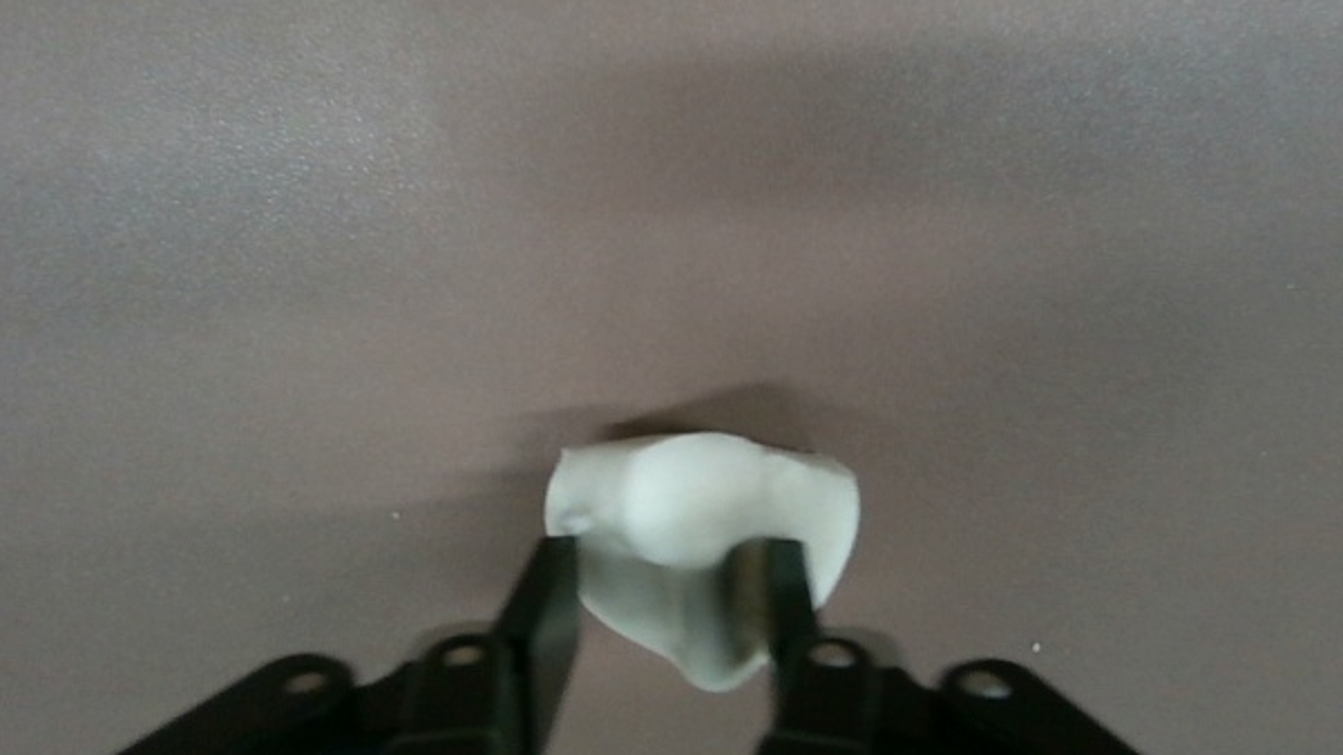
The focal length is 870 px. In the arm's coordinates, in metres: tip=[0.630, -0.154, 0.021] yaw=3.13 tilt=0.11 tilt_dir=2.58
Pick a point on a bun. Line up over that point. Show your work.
Bun: pixel (707, 508)
Where the gripper would land: (667, 620)
Gap right in the image ~ 0.008 m
Gap up in the image ~ 0.024 m
Image right, in the arm's axes = (cos(yaw), sin(yaw)) = (cos(3.13), sin(3.13)) = (-1.000, 0.012)
Image up, in the arm's axes = (-sin(yaw), cos(yaw)) = (-0.012, -1.000)
Move = gap right * image right + gap up * image up = 0.008 * (-1.000, 0.012) + 0.024 * (-0.012, -1.000) = (-0.008, -0.024) m
Target = tip + move = (0.630, -0.154) + (-0.008, -0.024) = (0.622, -0.178) m
Length of the move = sqrt((-0.008)**2 + (-0.024)**2) = 0.025 m
Lined up to begin with (within 0.02 m)? 0.025 >= 0.02, so no
